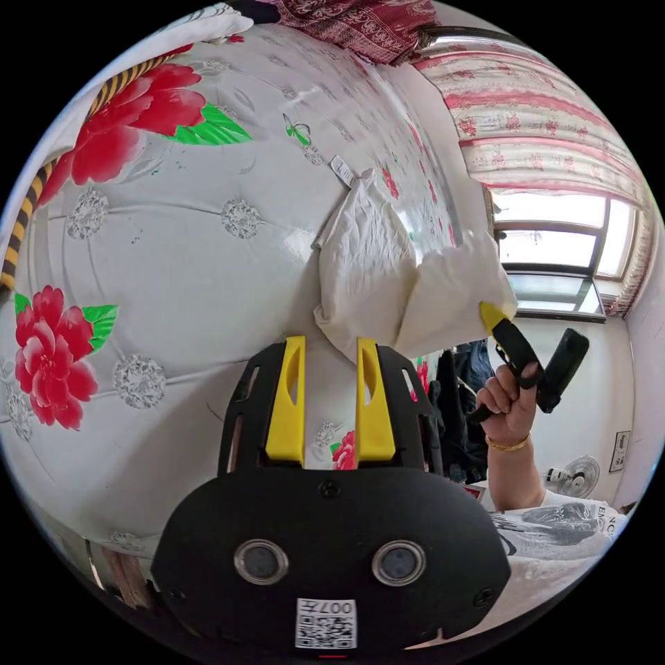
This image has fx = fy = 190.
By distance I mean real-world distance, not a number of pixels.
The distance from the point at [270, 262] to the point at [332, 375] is 126 millimetres.
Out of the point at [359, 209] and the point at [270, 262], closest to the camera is the point at [270, 262].
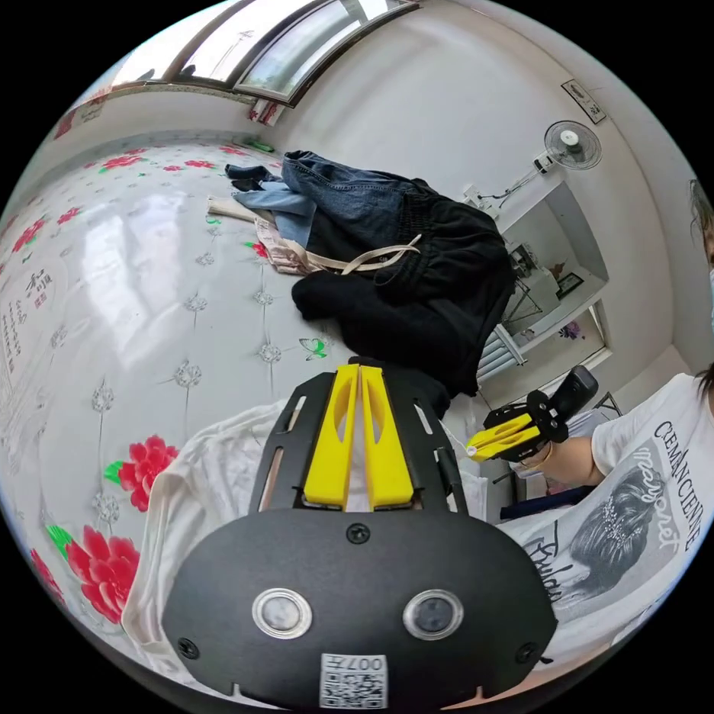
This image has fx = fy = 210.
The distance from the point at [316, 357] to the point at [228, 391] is 143 millimetres.
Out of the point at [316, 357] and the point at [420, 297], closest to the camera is the point at [316, 357].
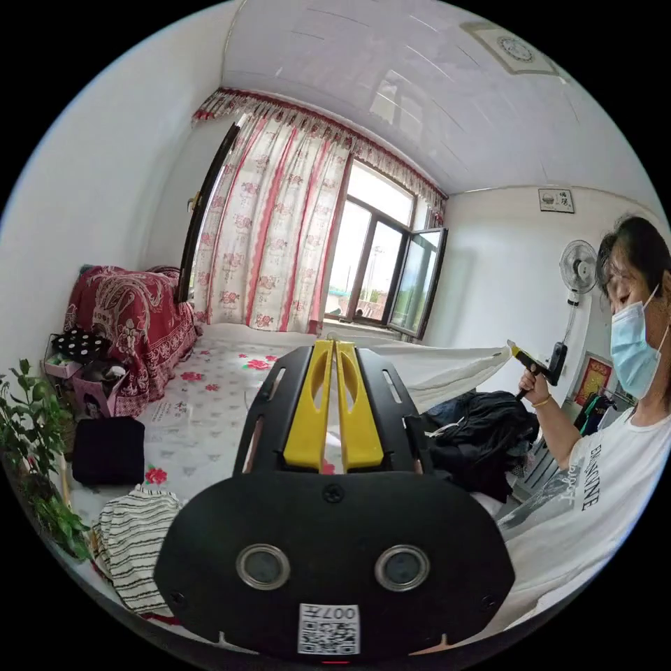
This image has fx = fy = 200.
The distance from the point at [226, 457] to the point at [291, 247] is 1572 millimetres.
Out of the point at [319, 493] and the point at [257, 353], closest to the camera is the point at [319, 493].
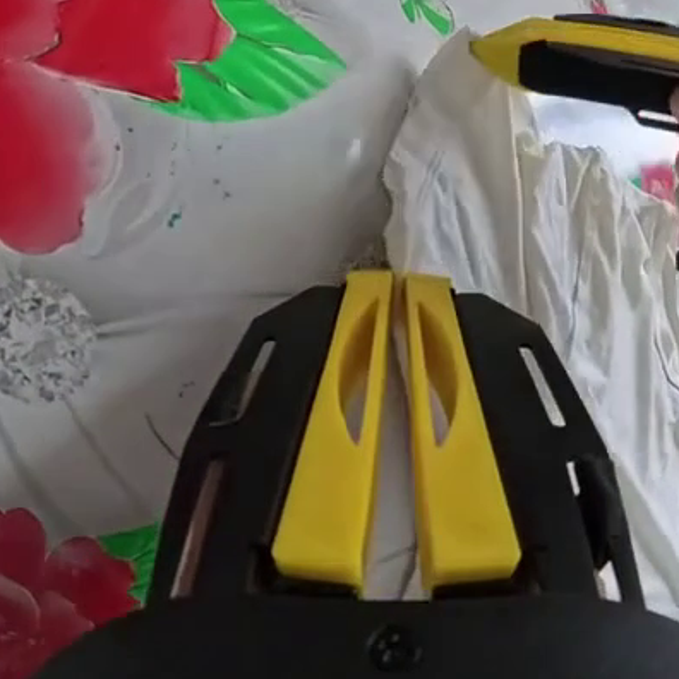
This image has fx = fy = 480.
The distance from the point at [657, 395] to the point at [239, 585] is 356 millimetres.
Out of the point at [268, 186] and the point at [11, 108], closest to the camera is the point at [11, 108].
